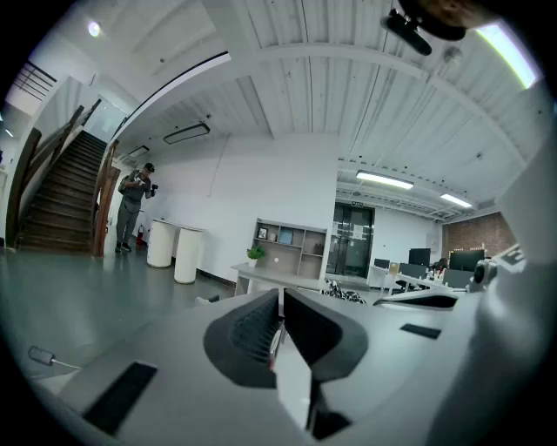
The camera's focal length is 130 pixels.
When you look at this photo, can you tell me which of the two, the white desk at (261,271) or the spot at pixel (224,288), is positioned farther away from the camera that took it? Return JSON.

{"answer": "spot at pixel (224,288)"}

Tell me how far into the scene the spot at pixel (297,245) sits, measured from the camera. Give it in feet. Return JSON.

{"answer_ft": 5.3}

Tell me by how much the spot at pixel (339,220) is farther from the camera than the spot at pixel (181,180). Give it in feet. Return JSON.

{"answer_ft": 5.4}

